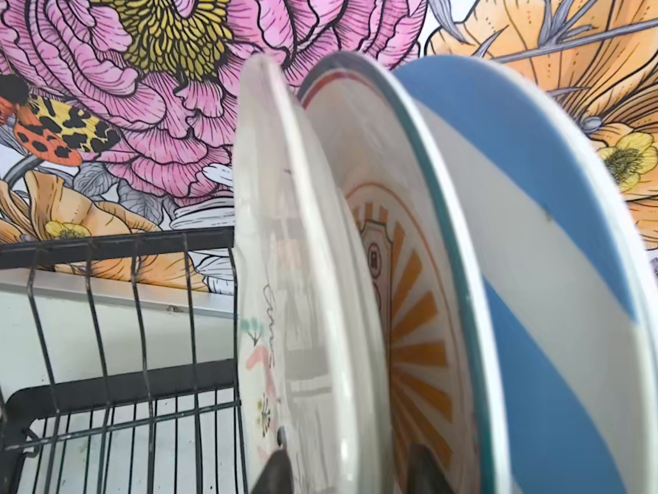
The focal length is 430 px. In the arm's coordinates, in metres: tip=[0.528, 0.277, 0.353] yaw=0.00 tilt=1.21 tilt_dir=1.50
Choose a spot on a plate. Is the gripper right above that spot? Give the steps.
Plate: at (577, 313)
Where the gripper would land: (345, 473)
Offset right in the picture: about 0.047 m
Offset up in the picture: about 0.024 m
Picture right, in the arm's axes = (cos(yaw), sin(yaw)) = (cos(0.00), sin(0.00)) = (1.000, 0.000)
Picture up, in the arm's axes = (-sin(yaw), cos(yaw)) = (0.000, 1.000)
Move = offset right * picture right + offset up * picture up = 0.047 * (1.000, 0.000) + 0.024 * (0.000, 1.000) = (0.047, 0.024) m
Target = tip + move = (0.528, 0.277) + (0.047, 0.024) = (0.575, 0.301) m
Length of the move = sqrt(0.047^2 + 0.024^2) = 0.053 m
Lined up (within 0.02 m)? 0.053 >= 0.02, so no
